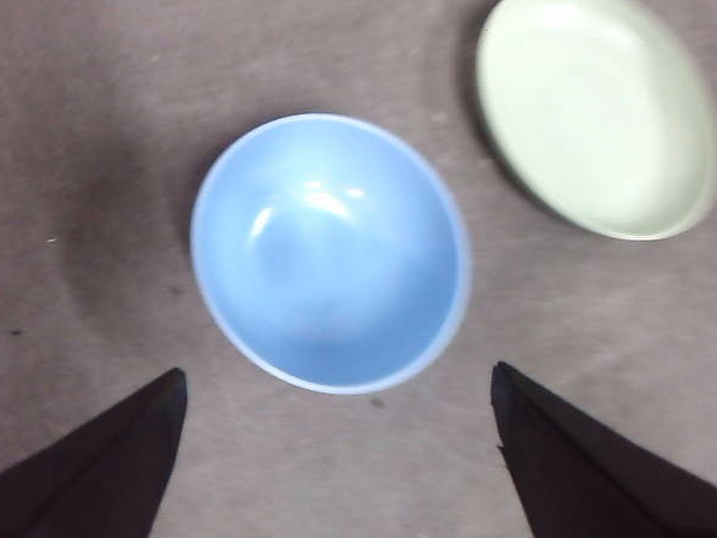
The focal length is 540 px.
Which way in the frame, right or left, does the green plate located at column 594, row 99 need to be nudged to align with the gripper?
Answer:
left
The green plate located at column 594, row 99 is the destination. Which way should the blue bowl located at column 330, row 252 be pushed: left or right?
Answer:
right
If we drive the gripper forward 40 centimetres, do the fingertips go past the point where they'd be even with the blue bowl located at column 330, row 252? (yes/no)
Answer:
Yes
